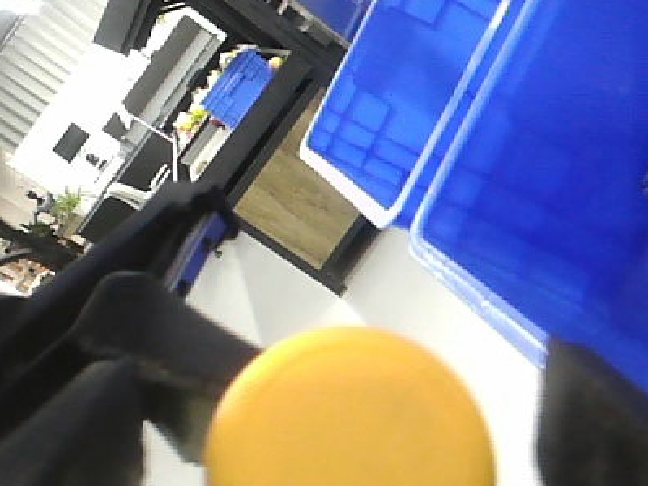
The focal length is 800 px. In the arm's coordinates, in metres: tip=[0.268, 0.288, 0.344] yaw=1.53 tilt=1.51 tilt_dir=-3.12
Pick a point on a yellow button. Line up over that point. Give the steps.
Yellow button: pixel (350, 462)
Where the gripper would land: (342, 411)
Gap right in the picture ≈ 0.004 m
Gap up in the picture ≈ -0.014 m
Picture right, in the arm's axes = (cos(yaw), sin(yaw)) = (cos(1.53), sin(1.53)) = (0.041, 0.999)
Picture up, in the arm's axes = (-sin(yaw), cos(yaw)) = (-0.999, 0.041)
Move = gap right × picture right + gap up × picture up = 0.004 × (0.041, 0.999) + (-0.014) × (-0.999, 0.041) = (0.014, 0.003) m
Goal = tip + move = (0.268, 0.288) + (0.014, 0.003) = (0.282, 0.291) m
Distance to move = √(0.014² + 0.003²) = 0.014 m
Lined up to begin with (within 0.02 m)? 0.014 < 0.02, so yes
